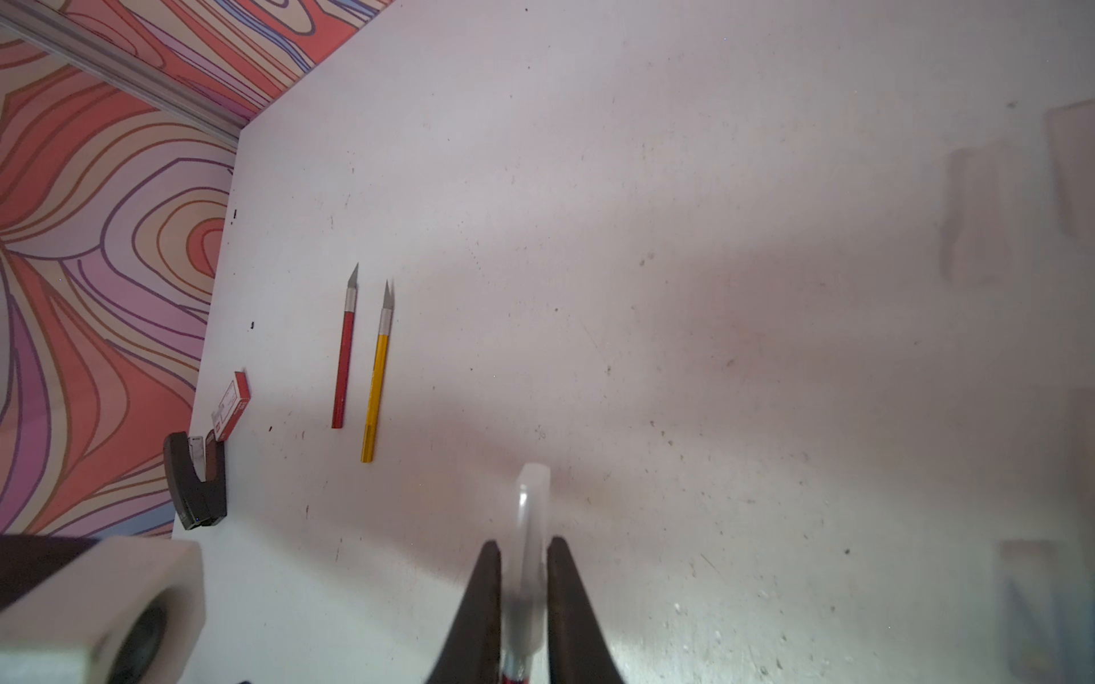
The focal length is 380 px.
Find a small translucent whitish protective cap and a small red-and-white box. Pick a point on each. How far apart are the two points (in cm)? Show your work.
Small translucent whitish protective cap: pixel (522, 618), depth ≈ 6.8 cm
Small red-and-white box: pixel (226, 416), depth ≈ 43.4 cm
Difference across the image ≈ 34.3 cm
Depth difference = 43.4 - 6.8 = 36.6 cm
Distance = sqrt(difference across the image^2 + depth difference^2) = sqrt(34.3^2 + 36.6^2) = 50.2 cm
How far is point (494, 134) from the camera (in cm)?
27.8
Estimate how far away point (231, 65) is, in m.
0.525
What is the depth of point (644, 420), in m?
0.190
